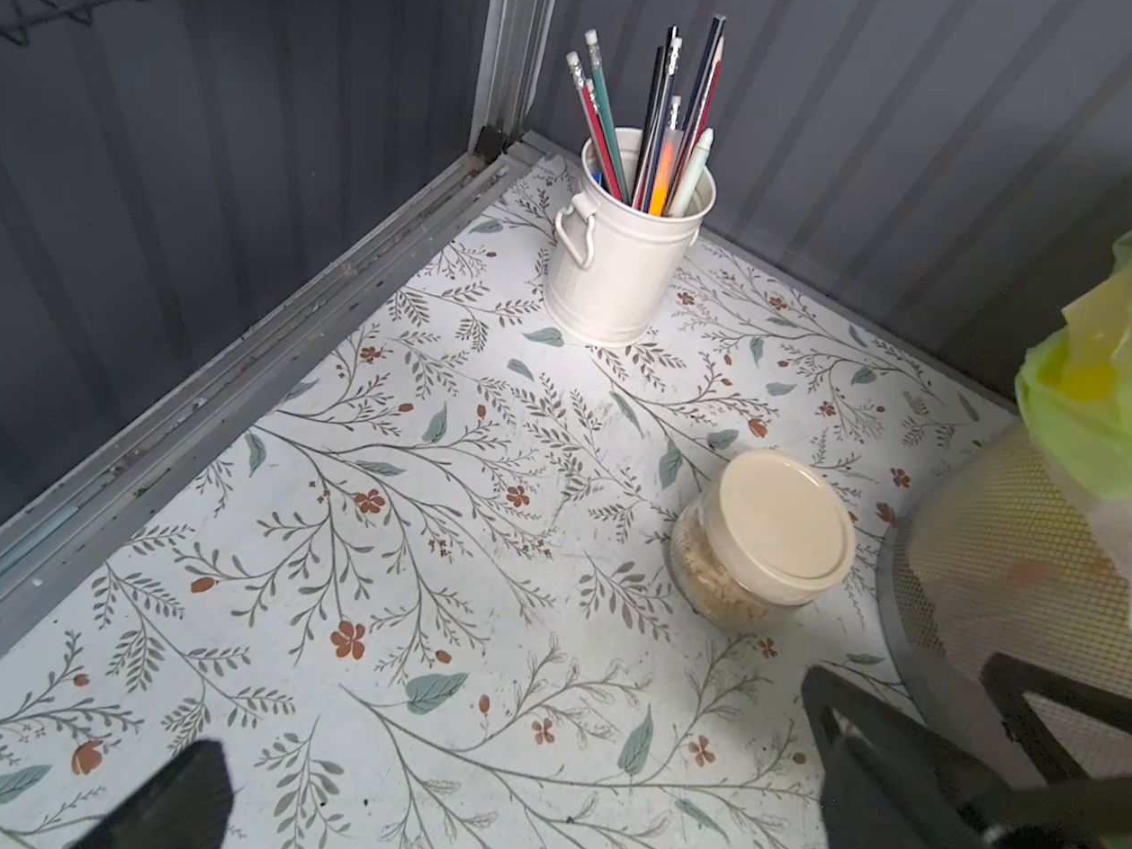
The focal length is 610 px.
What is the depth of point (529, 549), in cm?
36.4
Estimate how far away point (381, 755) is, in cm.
28.9
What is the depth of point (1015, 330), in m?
0.542
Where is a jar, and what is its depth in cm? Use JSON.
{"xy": [760, 545], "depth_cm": 31.3}
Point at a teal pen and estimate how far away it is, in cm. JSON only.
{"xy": [605, 110], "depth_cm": 39.9}
